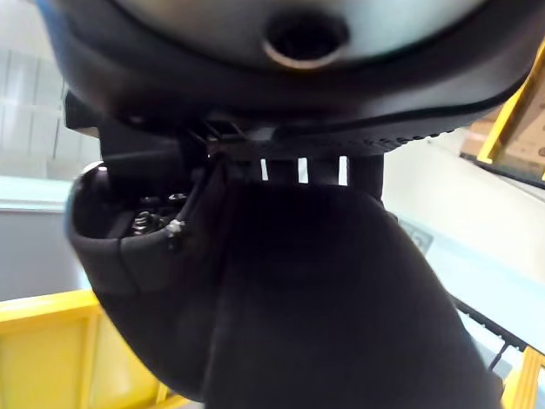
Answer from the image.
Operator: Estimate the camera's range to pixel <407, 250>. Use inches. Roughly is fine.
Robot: About 3 in
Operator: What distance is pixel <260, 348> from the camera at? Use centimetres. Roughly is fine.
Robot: About 6 cm
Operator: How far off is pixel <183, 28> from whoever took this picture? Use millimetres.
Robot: About 44 mm
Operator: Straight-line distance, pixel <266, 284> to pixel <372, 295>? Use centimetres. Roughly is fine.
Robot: About 3 cm
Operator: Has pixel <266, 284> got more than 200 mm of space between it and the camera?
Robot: No
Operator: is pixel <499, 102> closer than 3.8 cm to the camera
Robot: No
